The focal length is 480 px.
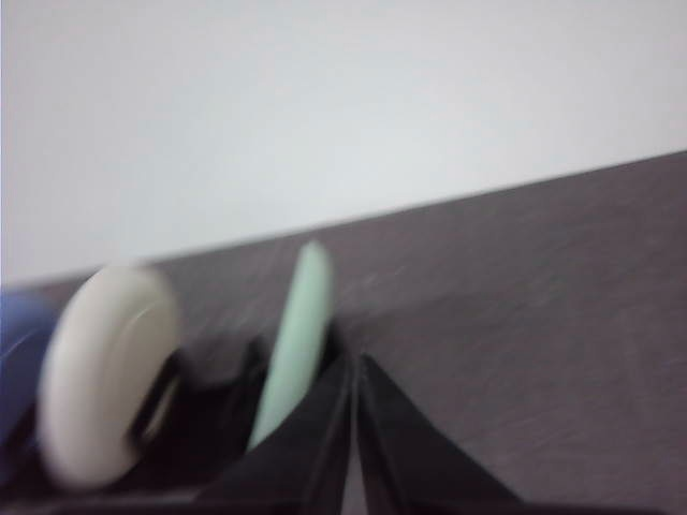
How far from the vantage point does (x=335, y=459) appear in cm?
9.9

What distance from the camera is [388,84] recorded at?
2.456 ft

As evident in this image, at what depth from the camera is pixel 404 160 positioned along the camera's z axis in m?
0.80

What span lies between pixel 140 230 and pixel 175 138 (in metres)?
0.20

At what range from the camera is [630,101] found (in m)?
0.72

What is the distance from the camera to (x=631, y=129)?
0.74 metres

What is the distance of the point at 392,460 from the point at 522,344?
433mm

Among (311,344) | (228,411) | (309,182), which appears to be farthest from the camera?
(309,182)

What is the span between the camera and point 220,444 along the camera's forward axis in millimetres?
470

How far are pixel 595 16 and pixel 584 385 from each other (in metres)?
0.54

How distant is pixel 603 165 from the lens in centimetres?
75.3

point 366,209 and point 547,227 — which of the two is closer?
point 547,227

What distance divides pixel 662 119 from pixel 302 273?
66.1cm

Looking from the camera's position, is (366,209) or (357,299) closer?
(357,299)

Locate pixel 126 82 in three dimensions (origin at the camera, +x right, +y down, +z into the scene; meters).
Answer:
(-0.357, -0.274, 0.769)

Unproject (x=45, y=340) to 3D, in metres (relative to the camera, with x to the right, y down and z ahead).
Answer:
(-0.315, 0.087, 0.501)

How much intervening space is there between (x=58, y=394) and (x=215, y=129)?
538 millimetres

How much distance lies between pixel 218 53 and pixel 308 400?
0.75m

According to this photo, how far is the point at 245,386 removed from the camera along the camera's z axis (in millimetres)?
465

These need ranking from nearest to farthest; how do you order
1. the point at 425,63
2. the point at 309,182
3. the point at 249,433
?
the point at 249,433, the point at 425,63, the point at 309,182

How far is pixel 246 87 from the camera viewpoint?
0.76 metres

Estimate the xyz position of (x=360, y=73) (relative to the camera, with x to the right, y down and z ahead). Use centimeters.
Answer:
(1.1, -28.0, 74.4)

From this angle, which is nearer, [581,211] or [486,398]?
[486,398]
